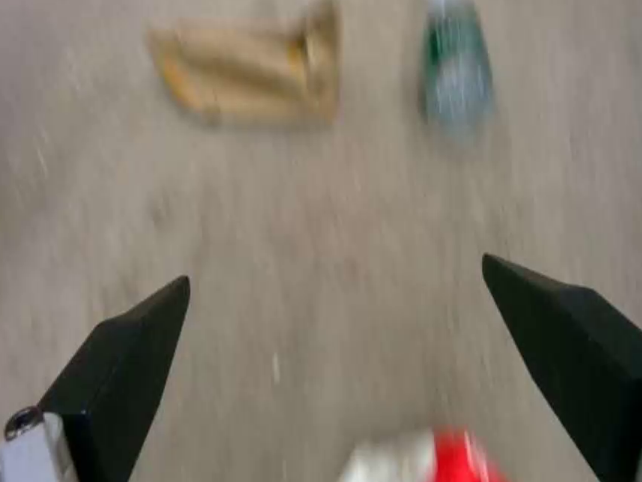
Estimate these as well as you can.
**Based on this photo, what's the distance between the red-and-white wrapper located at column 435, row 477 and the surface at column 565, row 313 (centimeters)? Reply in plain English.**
The real-world distance between the red-and-white wrapper located at column 435, row 477 and the surface at column 565, row 313 is approximately 15.5cm.

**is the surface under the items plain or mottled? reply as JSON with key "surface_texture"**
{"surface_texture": "mottled"}

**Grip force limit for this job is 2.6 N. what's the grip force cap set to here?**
The grip force limit is 2.6 N.

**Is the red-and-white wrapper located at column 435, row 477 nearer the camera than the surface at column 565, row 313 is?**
No.

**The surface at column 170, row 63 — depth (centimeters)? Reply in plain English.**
Looking through the camera, the surface at column 170, row 63 is about 34.5cm away.

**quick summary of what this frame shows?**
A blurry view past two black gripper fingers of a greyish-brown surface with a crumpled tan item, a green bottle-like item and a partly visible red-and-white item.

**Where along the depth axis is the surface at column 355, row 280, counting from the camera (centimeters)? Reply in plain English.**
The surface at column 355, row 280 has a depth from the camera of 30.2cm.

